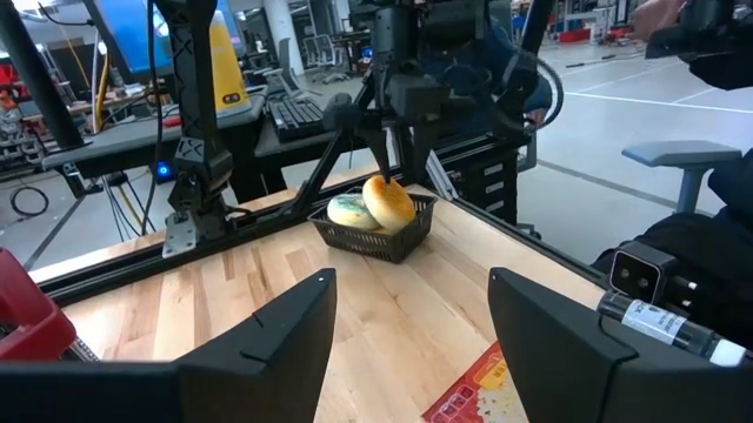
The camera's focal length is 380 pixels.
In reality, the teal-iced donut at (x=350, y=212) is 2.3 in wide.
